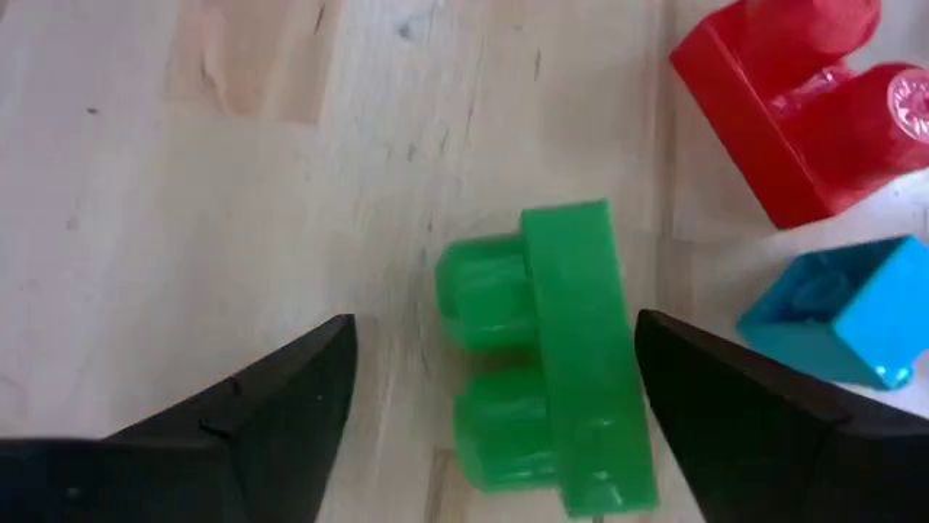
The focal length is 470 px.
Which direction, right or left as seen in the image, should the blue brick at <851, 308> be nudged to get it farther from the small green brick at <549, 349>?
right
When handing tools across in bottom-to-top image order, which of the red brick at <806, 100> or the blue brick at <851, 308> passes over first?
the blue brick
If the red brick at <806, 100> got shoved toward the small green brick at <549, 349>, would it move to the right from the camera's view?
no
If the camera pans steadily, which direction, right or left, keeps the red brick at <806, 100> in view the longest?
right
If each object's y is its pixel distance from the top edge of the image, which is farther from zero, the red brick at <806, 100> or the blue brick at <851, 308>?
the blue brick
